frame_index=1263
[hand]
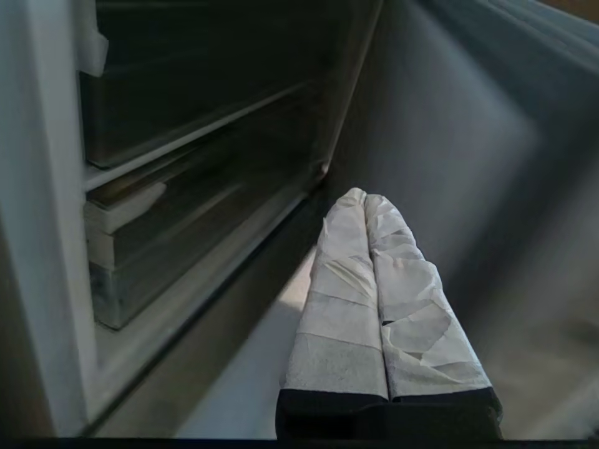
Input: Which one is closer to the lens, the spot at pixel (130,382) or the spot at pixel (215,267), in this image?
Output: It looks like the spot at pixel (130,382) is nearer.
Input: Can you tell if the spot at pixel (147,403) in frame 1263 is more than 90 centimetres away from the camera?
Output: no
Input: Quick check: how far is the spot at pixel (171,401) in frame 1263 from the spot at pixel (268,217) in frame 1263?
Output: About 27.2 centimetres apart.
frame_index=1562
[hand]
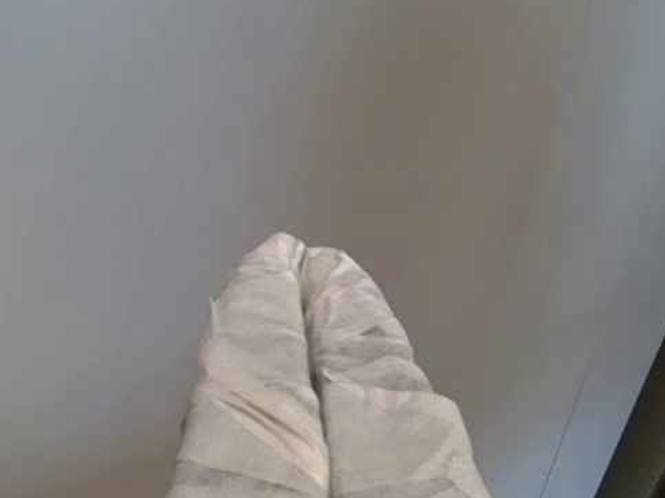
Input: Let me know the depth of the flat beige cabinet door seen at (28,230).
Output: Depth: 34.0 centimetres.
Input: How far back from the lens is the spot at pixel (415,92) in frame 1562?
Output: Estimated at 39.9 centimetres.
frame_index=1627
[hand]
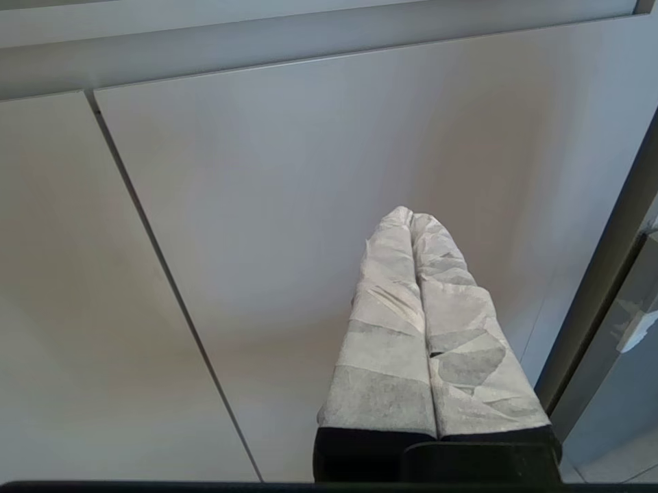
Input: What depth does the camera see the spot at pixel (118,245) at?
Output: Roughly 33.4 centimetres.
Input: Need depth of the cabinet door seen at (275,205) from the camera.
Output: It's roughly 35.6 centimetres from the lens.
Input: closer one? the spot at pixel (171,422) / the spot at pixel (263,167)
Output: The spot at pixel (263,167) is closest.
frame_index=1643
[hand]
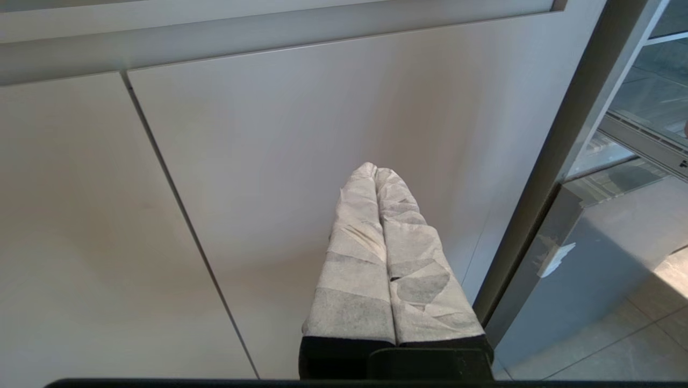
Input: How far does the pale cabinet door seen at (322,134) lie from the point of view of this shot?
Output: About 35.5 centimetres.
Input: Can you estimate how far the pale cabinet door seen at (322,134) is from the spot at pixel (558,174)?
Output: Close to 43.4 centimetres.
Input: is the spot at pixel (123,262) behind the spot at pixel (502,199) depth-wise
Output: no
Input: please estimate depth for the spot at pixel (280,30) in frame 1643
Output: Roughly 27.9 centimetres from the viewpoint.
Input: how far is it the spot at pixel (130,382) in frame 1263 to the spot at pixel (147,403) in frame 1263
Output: They're about 2.6 centimetres apart.
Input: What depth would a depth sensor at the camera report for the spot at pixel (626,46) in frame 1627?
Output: Maybe 36.8 centimetres.
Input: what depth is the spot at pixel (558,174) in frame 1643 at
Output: It's 57.1 centimetres away.
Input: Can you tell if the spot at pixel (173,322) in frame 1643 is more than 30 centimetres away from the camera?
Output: yes
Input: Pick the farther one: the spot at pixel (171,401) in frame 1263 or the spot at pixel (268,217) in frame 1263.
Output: I'd go with the spot at pixel (268,217) in frame 1263.
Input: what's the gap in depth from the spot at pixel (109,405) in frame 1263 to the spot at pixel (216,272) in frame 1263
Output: 12.2 centimetres behind.
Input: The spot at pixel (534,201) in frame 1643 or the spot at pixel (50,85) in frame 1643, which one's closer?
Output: The spot at pixel (50,85) in frame 1643 is closer to the camera.
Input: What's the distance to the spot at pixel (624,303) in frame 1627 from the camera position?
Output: Around 60.0 centimetres.
